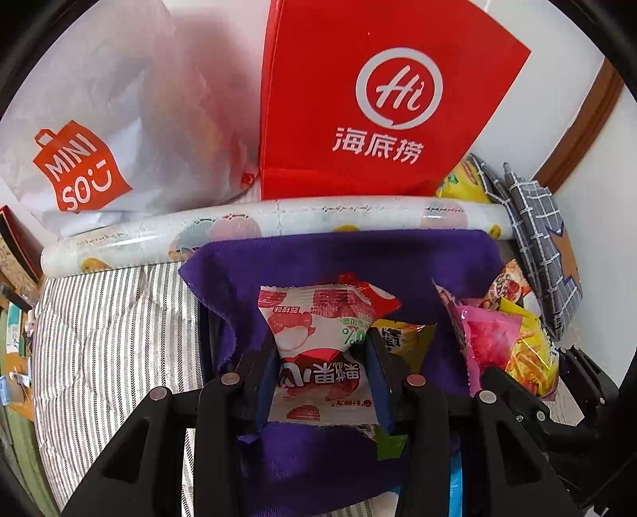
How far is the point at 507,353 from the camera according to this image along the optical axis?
10.8 centimetres

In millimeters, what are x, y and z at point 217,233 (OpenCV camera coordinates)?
(-85, -30, 182)

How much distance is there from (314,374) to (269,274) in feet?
0.402

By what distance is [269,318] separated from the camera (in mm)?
108

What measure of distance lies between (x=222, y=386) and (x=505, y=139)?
57.4 centimetres

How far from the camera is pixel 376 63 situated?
140 mm

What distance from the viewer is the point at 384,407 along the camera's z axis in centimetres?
7.2

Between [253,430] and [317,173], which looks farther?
[317,173]

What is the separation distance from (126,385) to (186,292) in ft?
0.338

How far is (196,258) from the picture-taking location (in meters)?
0.169

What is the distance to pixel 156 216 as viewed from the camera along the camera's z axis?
174mm

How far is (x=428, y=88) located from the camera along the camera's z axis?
0.522 ft

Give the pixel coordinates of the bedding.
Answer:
[111,330]

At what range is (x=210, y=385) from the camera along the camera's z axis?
0.072 metres

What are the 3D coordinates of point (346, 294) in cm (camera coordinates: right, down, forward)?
(1.1, 1.1, 11.5)

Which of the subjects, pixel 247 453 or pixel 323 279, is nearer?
pixel 247 453

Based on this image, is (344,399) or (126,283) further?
(126,283)

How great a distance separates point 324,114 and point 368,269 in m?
0.150
